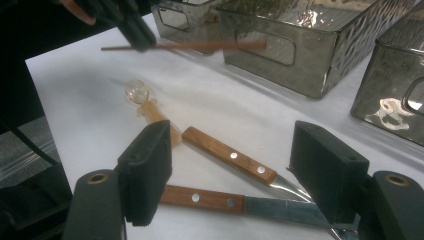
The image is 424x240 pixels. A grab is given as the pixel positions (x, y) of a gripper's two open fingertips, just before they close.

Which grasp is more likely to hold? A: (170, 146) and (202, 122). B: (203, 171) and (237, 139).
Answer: B

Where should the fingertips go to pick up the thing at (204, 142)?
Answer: [[216, 172], [239, 144]]

